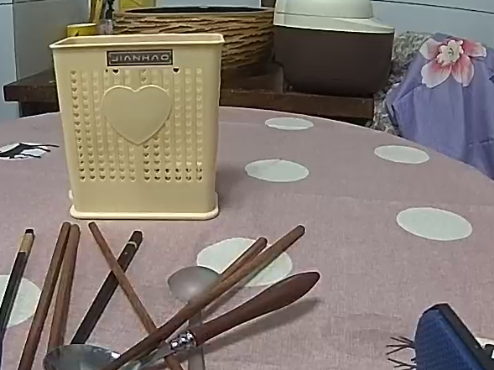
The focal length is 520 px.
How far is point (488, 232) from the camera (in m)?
0.414
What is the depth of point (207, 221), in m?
0.451
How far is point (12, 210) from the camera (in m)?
0.469
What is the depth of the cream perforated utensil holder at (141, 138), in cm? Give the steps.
Actual size ≈ 13.2 cm
Edges: (62, 126), (218, 126)
Size in the image = 218 - 62 = 156 px
Depth = focal length × actual size / size in the image = 520 × 13.2 / 156 = 44.0 cm
